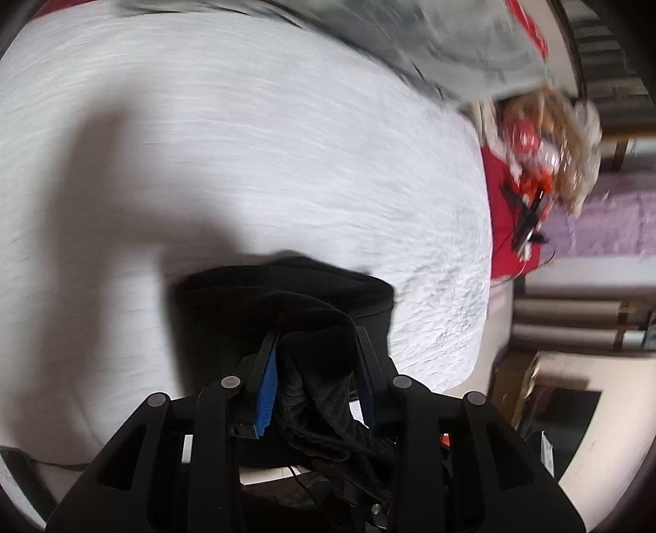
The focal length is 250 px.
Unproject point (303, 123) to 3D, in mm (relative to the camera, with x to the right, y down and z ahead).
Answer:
(-12, -139, 212)

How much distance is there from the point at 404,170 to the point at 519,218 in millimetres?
588

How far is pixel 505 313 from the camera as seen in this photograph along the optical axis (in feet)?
5.679

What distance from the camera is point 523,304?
5.794 ft

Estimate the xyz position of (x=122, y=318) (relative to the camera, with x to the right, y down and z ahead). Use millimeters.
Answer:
(-136, 35, 137)

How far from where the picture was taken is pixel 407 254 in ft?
0.959

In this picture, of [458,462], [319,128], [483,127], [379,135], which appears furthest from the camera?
[483,127]

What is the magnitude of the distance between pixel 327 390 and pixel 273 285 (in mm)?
94

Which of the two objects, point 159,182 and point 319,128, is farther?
point 319,128

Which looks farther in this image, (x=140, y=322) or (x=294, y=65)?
(x=294, y=65)

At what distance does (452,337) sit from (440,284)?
0.106 m

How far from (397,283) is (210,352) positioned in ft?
0.701

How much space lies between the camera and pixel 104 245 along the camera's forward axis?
130mm

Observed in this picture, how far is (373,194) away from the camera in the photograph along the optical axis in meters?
0.260

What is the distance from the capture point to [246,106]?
182mm

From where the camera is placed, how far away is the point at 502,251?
1.876 feet

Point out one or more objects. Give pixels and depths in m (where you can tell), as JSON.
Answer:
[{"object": "white bed sheet", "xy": [245, 143], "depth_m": 0.184}, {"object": "black pants", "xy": [286, 299]}, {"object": "red cloth", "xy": [504, 204], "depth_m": 0.559}]

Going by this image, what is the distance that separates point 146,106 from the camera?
137mm
